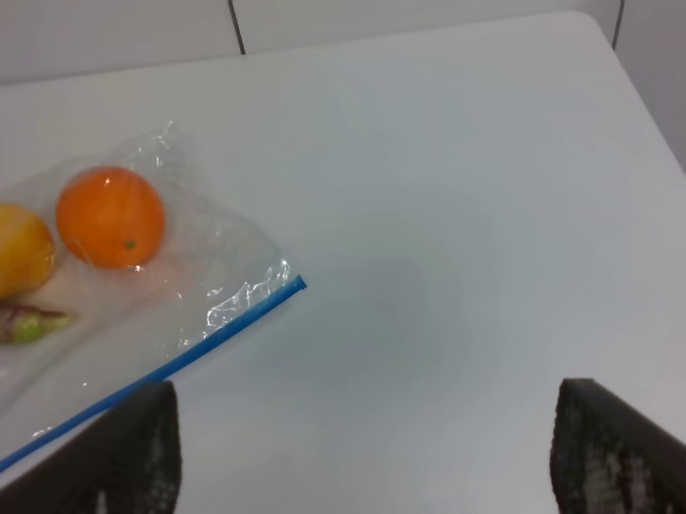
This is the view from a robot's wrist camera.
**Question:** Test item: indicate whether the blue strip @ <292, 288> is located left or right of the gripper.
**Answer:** left

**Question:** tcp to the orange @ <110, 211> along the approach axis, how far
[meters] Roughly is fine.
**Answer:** 0.34

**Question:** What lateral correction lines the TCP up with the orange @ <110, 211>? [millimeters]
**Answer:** 167 to the left

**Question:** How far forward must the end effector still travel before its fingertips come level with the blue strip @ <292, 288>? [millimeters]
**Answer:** 303

